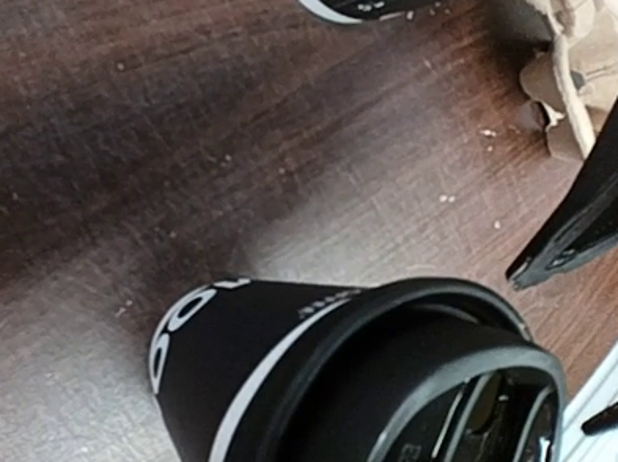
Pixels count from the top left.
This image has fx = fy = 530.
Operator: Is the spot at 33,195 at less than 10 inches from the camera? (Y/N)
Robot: Y
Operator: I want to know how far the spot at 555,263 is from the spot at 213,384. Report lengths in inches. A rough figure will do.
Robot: 5 inches
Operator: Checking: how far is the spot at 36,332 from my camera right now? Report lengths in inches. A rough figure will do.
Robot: 6 inches
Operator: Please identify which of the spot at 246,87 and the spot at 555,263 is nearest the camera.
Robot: the spot at 555,263
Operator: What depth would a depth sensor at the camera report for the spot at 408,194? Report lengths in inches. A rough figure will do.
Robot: 9 inches
